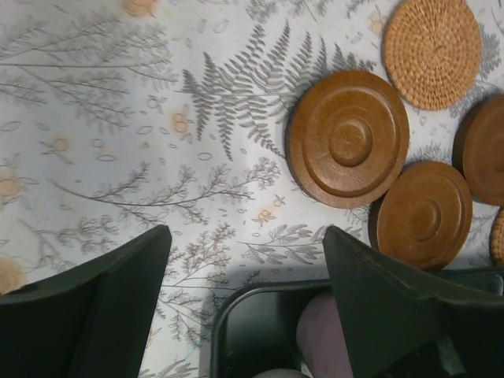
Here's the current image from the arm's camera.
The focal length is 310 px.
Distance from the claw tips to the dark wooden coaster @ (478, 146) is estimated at 0.261 meters.
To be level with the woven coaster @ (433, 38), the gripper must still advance 0.183 meters.
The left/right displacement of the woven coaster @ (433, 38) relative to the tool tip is 0.156 meters right.
